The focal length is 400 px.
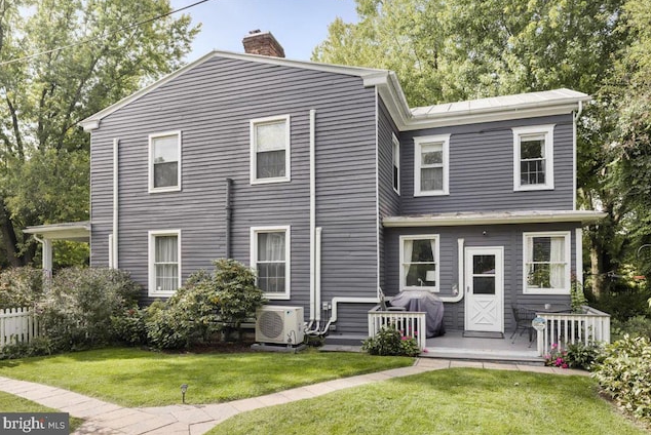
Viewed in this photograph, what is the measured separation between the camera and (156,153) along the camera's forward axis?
11289 millimetres

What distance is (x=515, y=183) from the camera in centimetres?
1059

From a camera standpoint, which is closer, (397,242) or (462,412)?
(462,412)

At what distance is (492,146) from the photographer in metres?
10.9

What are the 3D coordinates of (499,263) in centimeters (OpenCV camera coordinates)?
(418, 110, 970)

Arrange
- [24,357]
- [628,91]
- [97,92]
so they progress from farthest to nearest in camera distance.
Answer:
[97,92]
[628,91]
[24,357]

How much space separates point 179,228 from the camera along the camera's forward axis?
35.3 feet

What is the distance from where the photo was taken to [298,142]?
32.0ft

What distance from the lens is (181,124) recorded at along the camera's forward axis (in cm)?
1094

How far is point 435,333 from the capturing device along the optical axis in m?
9.22

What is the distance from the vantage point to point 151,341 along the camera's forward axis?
29.0 ft

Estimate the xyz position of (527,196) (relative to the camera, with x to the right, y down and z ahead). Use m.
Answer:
(5.25, -0.55, 10.50)

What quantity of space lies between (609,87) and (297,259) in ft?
30.6

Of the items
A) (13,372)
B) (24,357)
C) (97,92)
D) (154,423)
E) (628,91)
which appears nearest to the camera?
(154,423)

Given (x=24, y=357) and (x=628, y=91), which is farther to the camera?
(x=628, y=91)

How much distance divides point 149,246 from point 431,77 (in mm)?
14053

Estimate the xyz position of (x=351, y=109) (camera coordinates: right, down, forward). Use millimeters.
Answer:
(602, -2492, 9297)

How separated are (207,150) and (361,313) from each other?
5746 millimetres

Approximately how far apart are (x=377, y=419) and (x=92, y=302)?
729 cm

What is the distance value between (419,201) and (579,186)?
9.27 meters

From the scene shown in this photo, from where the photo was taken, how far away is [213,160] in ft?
34.6

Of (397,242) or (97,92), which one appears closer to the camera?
(397,242)

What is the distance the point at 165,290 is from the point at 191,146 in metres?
3.93
